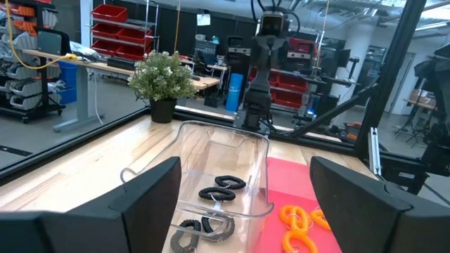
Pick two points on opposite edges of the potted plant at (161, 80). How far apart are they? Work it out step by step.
Physical span: about 17.3 cm
Edge pixels: (145, 55), (176, 102)
Span in the image = sqrt((176 - 145)^2 + (102 - 55)^2) = 56 px
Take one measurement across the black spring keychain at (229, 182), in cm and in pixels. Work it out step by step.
Physical span: about 6.1 cm
Edge pixels: (216, 182), (245, 182)
Span in the image = 245 - 216 = 29 px
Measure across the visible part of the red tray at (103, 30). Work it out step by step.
Physical span: about 44.4 cm
Edge pixels: (93, 28), (117, 32)
Span in the image = sqrt((117 - 93)^2 + (32 - 28)^2) = 24 px
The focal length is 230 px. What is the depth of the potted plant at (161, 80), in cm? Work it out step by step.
Distance = focal length * physical span / span in the image = 230 * 17.3 / 56 = 71.1 cm
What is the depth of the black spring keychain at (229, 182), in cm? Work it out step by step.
Distance = focal length * physical span / span in the image = 230 * 6.1 / 29 = 48.4 cm
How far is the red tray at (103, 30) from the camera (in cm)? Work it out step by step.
Distance = focal length * physical span / span in the image = 230 * 44.4 / 24 = 425.5 cm
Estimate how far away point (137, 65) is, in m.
0.703
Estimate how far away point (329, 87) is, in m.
3.676
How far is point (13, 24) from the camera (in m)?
2.415
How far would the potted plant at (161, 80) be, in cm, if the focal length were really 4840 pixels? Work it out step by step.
Distance = focal length * physical span / span in the image = 4840 * 17.3 / 56 = 1495.2 cm
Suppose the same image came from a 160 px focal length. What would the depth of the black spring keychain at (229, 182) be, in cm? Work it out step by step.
Distance = focal length * physical span / span in the image = 160 * 6.1 / 29 = 33.7 cm
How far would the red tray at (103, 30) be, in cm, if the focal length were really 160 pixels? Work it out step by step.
Distance = focal length * physical span / span in the image = 160 * 44.4 / 24 = 296.0 cm
